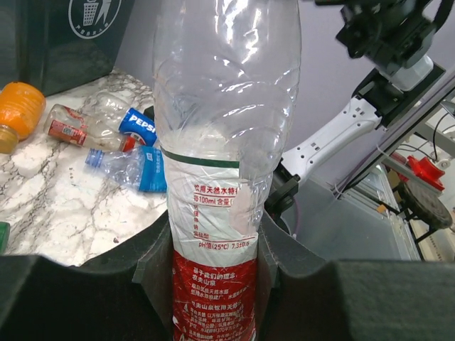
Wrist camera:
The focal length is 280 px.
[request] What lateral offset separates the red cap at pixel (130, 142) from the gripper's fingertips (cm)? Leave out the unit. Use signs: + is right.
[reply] -18.2
